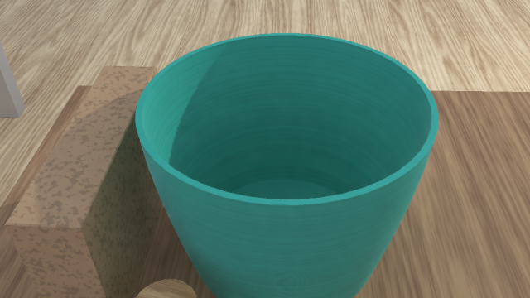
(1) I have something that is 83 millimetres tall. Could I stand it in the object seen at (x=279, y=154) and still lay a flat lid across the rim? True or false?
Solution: True.
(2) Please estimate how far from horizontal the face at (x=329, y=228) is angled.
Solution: 84 deg.
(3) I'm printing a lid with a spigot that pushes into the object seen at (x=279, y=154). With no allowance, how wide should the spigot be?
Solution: 184 millimetres.
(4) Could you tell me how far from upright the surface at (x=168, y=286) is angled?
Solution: 90 deg.
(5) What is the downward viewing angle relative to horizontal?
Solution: 39 deg.
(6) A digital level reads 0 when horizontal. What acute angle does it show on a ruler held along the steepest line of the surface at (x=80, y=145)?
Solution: 0 deg.
